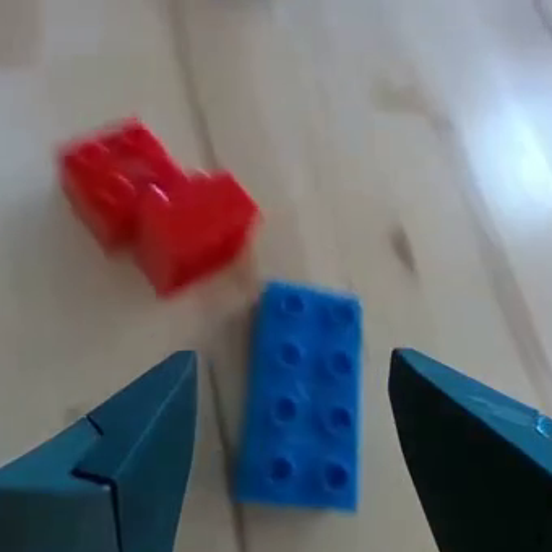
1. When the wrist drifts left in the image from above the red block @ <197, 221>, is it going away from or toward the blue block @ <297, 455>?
away from
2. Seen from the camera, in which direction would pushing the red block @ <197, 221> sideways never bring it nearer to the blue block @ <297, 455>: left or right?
left
